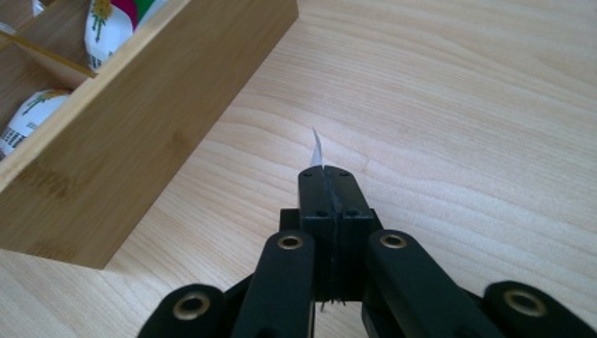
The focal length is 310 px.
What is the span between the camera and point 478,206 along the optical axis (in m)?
0.159

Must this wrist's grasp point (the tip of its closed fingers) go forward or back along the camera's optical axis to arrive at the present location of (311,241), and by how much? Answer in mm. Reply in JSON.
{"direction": "back", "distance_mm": 43}

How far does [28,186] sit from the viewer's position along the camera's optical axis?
124 mm

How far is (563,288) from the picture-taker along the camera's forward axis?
0.137m

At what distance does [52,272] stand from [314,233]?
186 millimetres

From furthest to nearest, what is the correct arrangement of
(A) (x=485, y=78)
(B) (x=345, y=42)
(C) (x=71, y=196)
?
(B) (x=345, y=42), (A) (x=485, y=78), (C) (x=71, y=196)

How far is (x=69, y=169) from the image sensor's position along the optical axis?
0.447 feet

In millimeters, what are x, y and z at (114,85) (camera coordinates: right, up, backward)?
(-84, 38, -139)

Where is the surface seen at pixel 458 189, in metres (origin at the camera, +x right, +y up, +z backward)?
(0.086, -0.011, -0.164)

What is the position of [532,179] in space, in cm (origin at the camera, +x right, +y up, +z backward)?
(12.4, -0.6, -16.0)

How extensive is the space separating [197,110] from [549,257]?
203 mm

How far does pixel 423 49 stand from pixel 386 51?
0.025 m

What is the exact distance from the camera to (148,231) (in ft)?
0.596

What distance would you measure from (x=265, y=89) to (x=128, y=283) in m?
0.148

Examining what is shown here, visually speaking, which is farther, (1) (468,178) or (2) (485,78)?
(2) (485,78)

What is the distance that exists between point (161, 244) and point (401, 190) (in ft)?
0.462

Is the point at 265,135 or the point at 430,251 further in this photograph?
the point at 265,135

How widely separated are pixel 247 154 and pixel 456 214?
125 mm

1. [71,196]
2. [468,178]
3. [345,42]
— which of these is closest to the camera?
[71,196]

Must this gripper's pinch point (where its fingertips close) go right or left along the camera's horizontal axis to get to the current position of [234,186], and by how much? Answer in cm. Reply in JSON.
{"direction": "left", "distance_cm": 4.7}

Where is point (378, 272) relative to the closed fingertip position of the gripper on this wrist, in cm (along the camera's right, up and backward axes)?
(0.8, -1.6, 4.7)

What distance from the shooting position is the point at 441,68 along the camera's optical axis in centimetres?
20.2

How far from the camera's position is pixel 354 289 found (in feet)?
0.260

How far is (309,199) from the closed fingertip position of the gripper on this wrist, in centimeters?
2.8

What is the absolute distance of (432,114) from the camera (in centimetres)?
18.7

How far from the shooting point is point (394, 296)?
0.058m

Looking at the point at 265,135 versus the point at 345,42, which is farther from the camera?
the point at 345,42
